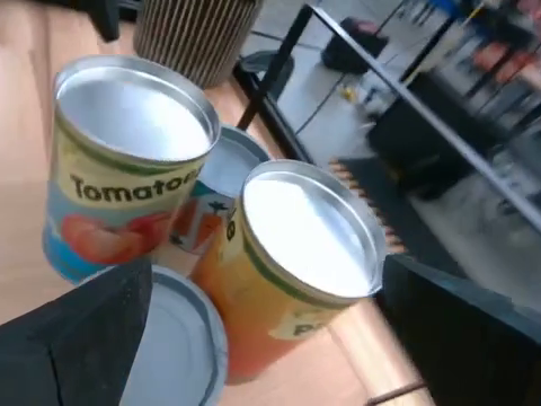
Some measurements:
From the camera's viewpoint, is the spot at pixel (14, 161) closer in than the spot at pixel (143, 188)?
No.
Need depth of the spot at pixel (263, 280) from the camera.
The spot at pixel (263, 280) sits about 13.9 cm away.
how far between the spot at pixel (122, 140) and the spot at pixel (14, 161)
Approximately 18.8 cm.
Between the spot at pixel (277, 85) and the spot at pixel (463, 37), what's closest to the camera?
That's the spot at pixel (277, 85).
